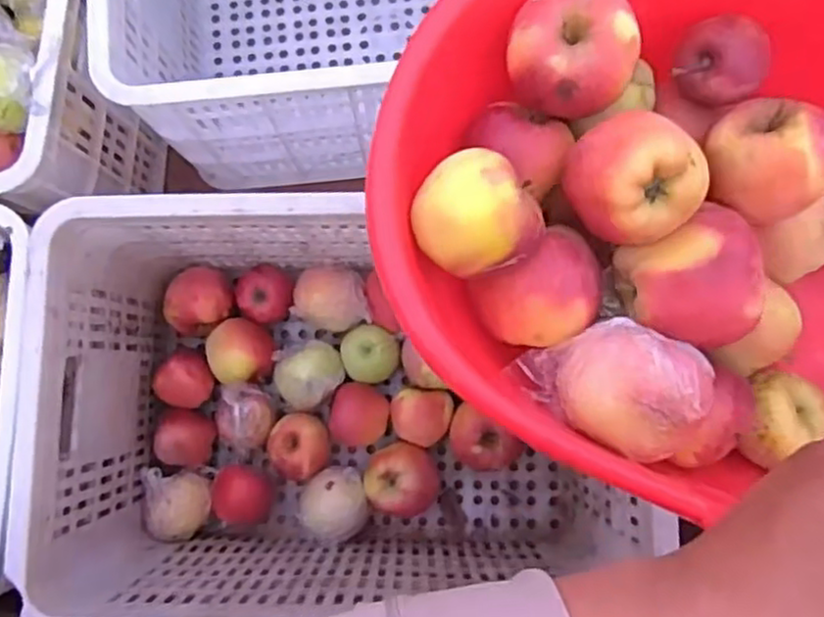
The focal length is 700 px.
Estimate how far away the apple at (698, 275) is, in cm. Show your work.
Opposite edges: (629, 314), (760, 244)
Physical size ≈ 9.2 cm
Apparent size = √((760 - 629)² + (314 - 244)²) = 149 px
Distance from the camera = focal length × physical size / apparent size = 700 × 9.2 / 149 = 43.2 cm
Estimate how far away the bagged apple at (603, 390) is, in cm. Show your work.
Opposite edges: (528, 351), (690, 438)
Physical size ≈ 11.0 cm
Apparent size = √((690 - 528)² + (438 - 351)²) = 184 px
Distance from the camera = focal length × physical size / apparent size = 700 × 11.0 / 184 = 41.8 cm
